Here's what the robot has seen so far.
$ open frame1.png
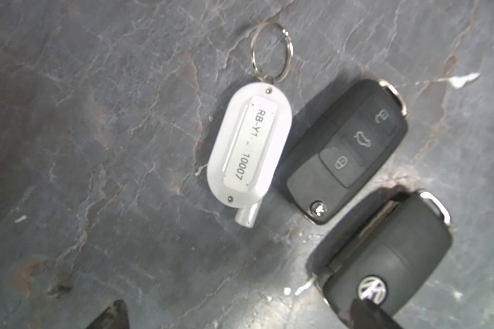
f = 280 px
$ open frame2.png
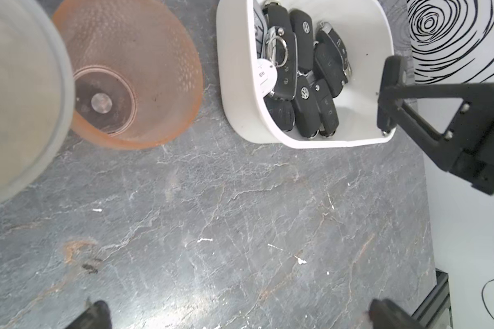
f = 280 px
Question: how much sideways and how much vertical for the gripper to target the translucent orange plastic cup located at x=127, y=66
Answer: 0.079 m left; 0.054 m up

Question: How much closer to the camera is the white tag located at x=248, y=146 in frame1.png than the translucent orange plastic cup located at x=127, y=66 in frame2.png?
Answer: 0.071 m

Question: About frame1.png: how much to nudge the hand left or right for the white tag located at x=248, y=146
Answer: 0.004 m right

